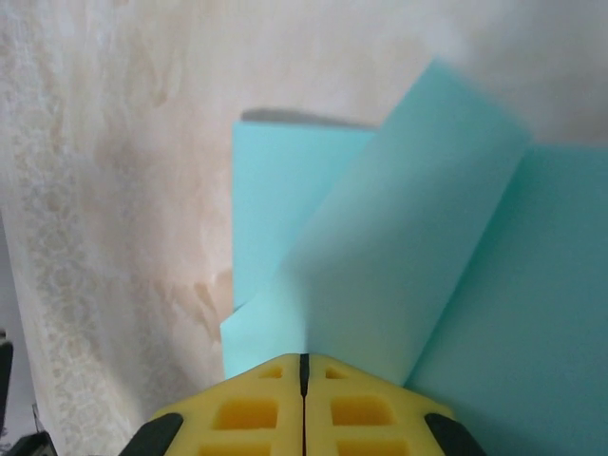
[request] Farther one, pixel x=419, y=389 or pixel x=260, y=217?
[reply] pixel x=260, y=217
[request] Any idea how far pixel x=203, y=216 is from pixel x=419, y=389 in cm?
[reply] 8.2
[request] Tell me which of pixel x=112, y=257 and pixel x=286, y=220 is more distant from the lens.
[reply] pixel x=112, y=257
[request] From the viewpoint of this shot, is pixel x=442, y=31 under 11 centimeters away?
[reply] Yes
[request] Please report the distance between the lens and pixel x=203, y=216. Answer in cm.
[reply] 12.3
